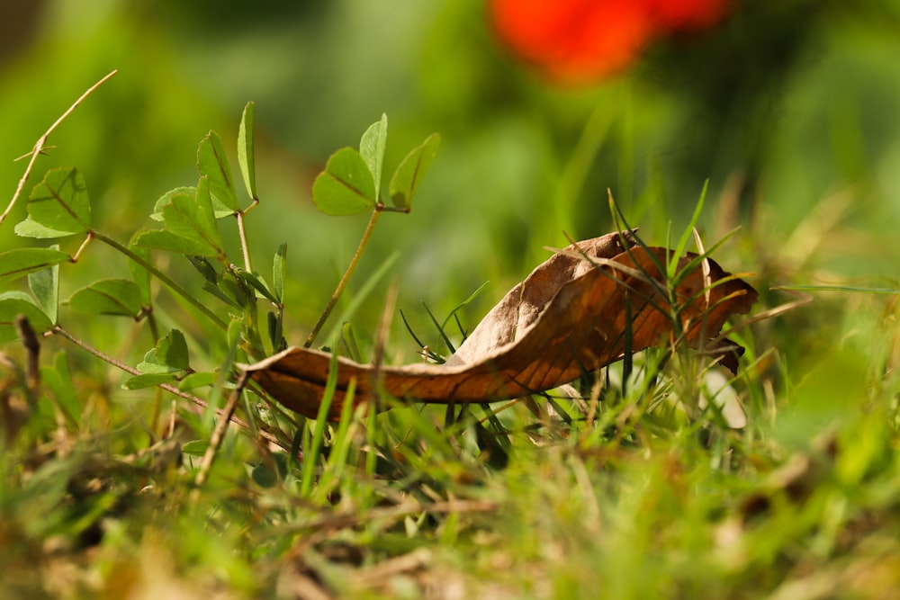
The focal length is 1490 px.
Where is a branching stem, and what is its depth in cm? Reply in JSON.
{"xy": [345, 277], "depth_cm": 21.9}
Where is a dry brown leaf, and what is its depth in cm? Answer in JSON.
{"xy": [535, 330], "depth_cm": 20.6}
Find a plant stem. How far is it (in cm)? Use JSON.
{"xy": [162, 386], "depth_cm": 22.4}
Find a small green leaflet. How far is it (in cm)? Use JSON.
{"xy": [247, 150], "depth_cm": 22.1}
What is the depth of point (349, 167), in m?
0.213
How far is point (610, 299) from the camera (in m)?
0.218
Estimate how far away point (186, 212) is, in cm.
21.6
